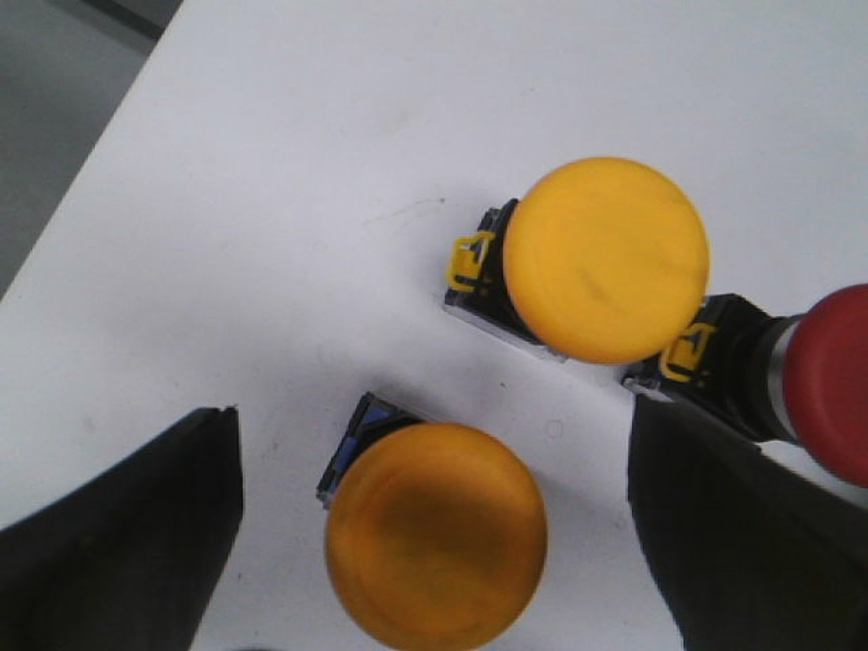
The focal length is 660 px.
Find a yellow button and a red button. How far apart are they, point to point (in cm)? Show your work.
Yellow button: at (604, 247), depth ≈ 12.0 cm
Red button: at (827, 353), depth ≈ 12.3 cm
Difference in the image plane ≈ 4.6 cm
Depth difference = 12.3 - 12.0 = 0.3 cm
Total distance = sqrt(difference in the image plane^2 + depth difference^2) = sqrt(4.6^2 + 0.3^2) = 4.6 cm
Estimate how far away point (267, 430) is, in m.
0.18
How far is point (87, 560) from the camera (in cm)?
6.9
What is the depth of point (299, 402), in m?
0.18
